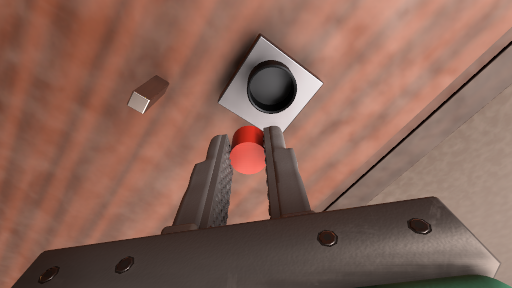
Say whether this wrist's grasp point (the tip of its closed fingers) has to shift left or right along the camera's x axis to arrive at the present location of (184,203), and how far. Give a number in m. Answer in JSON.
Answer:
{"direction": "left", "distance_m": 0.024}

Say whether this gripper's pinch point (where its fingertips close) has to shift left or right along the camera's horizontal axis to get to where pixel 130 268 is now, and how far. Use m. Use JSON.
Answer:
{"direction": "left", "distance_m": 0.026}

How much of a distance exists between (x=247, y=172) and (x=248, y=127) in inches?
1.11

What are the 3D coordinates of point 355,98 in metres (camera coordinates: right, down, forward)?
(0.138, -0.063, 0.336)

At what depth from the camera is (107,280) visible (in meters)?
0.058

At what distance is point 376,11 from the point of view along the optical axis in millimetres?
285

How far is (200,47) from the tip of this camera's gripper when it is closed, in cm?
20.2

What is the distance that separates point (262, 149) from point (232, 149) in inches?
0.67

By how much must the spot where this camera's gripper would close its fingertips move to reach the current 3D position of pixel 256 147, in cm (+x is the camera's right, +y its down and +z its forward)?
(0.5, 0.2, -1.5)

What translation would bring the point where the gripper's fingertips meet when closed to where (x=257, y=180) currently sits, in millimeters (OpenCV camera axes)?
(7, 60, 252)

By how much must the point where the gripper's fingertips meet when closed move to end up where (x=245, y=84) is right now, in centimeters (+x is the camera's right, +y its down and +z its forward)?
(-0.8, -7.2, 14.1)

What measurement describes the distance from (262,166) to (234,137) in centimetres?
2.5

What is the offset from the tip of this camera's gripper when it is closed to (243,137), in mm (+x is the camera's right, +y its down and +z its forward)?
(-2, -4, -11)

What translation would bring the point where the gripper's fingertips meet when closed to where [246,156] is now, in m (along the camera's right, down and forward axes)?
(-0.001, 0.007, -0.012)

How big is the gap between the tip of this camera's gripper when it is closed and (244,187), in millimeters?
269

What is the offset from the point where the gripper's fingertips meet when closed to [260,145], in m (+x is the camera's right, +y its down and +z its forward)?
(0.007, 0.001, -0.015)

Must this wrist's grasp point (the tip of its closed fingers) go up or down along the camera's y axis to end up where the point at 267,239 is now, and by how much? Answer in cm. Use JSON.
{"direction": "down", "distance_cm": 2.3}

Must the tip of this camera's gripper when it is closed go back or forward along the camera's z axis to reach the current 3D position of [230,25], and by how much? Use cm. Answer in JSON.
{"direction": "forward", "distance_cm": 13.8}

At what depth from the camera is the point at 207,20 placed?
0.288m

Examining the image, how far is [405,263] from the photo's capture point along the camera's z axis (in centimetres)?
4.9
